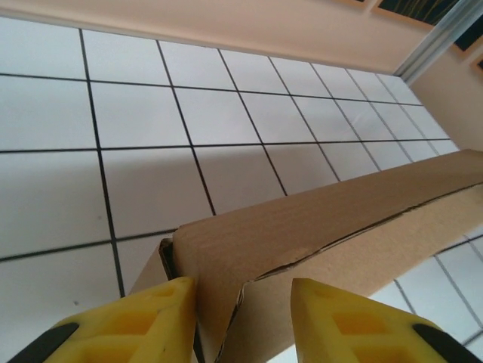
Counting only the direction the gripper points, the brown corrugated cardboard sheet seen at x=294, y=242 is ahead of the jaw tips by 0.5 inches.
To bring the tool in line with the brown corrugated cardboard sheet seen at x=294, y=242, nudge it right.
